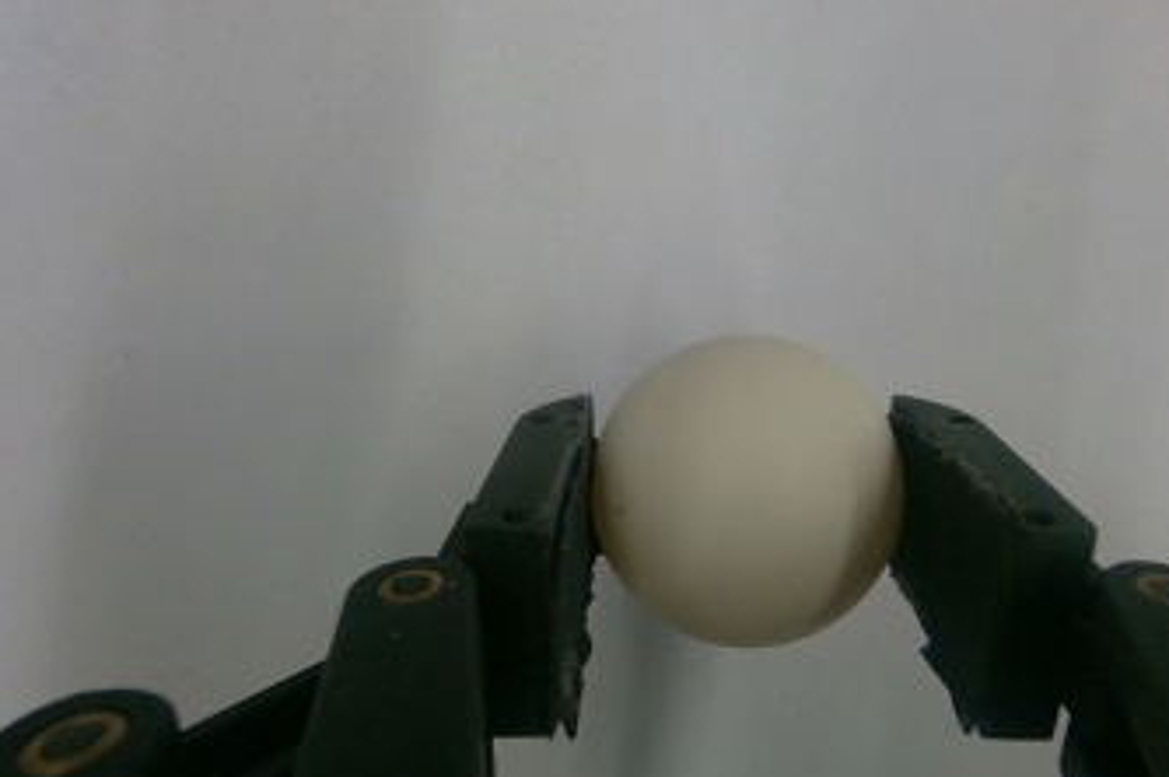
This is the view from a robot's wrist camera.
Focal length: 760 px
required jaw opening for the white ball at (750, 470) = 3 centimeters
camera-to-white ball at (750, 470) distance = 7 centimeters
